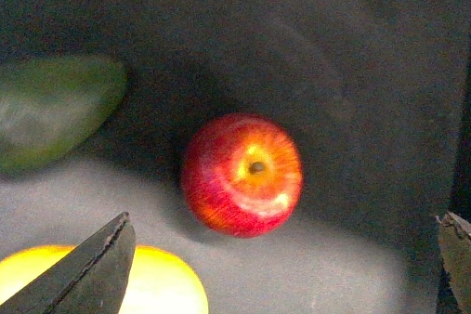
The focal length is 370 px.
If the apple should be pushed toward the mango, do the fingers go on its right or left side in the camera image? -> right
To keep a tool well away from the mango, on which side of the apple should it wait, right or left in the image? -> right
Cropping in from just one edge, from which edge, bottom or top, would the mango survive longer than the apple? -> top
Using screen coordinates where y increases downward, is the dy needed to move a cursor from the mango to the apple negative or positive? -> negative
